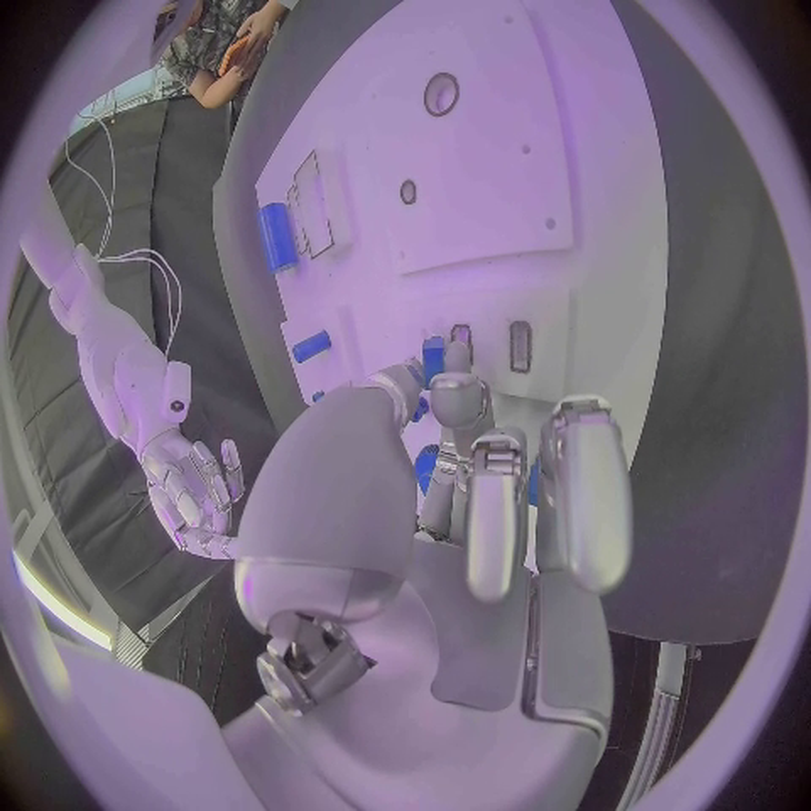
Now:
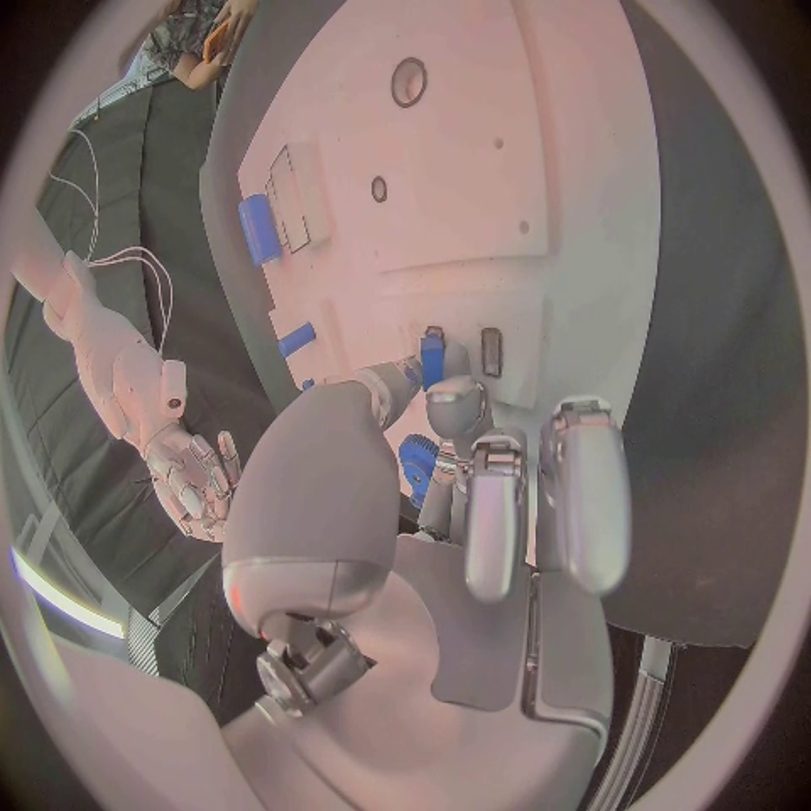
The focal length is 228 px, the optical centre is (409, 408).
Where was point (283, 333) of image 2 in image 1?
[294, 343]
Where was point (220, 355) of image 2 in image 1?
[223, 372]
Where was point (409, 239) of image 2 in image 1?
[438, 238]
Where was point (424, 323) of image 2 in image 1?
[450, 322]
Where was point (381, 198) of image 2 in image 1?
[410, 201]
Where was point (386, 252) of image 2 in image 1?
[413, 252]
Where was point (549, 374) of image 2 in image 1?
[575, 366]
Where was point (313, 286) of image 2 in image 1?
[330, 293]
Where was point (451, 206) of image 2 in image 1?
[482, 206]
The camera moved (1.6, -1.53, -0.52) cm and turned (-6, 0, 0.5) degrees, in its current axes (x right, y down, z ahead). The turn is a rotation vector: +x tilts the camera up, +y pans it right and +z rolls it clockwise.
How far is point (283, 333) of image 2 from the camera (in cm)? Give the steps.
Match in image 1: (294, 343)
Lens distortion: too large to triangulate
Depth ≈ 27.6 cm
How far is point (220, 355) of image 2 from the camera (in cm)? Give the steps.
Match in image 1: (223, 372)
Lens distortion: too large to triangulate
Depth ≈ 83.6 cm
